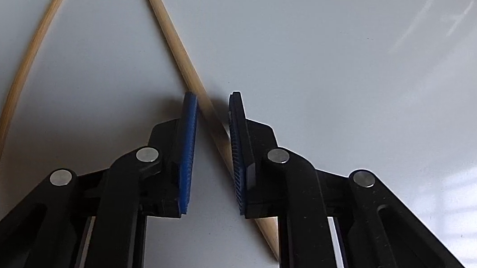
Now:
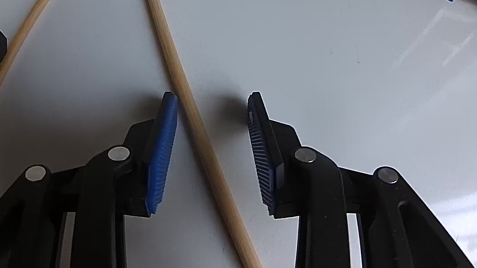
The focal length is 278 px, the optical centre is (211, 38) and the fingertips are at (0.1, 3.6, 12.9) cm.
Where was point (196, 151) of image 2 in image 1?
[217, 150]
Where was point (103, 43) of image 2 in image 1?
[114, 48]
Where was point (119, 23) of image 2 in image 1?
[127, 27]
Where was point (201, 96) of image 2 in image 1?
[215, 94]
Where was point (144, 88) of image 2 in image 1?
[159, 91]
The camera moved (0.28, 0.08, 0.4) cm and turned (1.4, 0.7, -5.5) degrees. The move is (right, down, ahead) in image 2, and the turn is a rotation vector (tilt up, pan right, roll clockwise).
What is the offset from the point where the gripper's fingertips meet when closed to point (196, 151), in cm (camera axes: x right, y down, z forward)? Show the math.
Same point in image 1: (217, 150)
Lens distortion: small
With the camera's turn undone = (217, 150) rotated by (-1.4, -0.7, 5.5) degrees = (202, 158)
Shift in y = 158 - 151 = 7 px, too small to triangulate
Estimated depth: about 11.6 cm
Right of the camera: about -0.7 cm
Down from the camera: about 5.0 cm
Offset = (right, down, depth) - fingertips = (-0.7, 5.0, 11.6) - (0.1, 3.6, 12.9) = (-0.8, 1.4, -1.3) cm
Between the fingers? yes
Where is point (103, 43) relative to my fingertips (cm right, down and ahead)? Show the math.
Same point in image 1: (114, 48)
Lens distortion: small
With the camera's turn undone = (114, 48) rotated by (-1.4, -0.7, 5.5) degrees = (109, 45)
Shift in x = 109 - 103 = 6 px, too small to triangulate
Estimated depth: about 15.1 cm
Right of the camera: about -6.2 cm
Down from the camera: about 0.3 cm
Offset = (right, down, depth) - fingertips = (-6.2, 0.3, 15.1) - (0.1, 3.6, 12.9) = (-6.3, -3.3, 2.2) cm
Between the fingers? no
